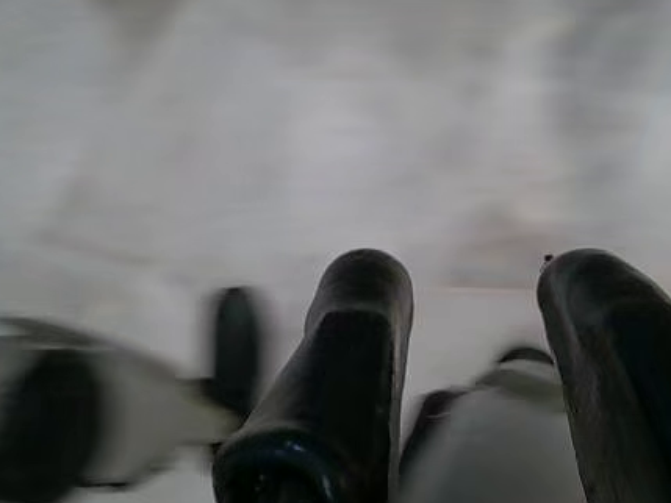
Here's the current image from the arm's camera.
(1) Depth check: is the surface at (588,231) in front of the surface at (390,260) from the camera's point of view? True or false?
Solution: False
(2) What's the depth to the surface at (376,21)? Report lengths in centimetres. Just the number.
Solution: 72.1
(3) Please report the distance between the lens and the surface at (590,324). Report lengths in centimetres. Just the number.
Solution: 7.9
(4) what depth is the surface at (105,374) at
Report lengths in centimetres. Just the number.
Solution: 35.4
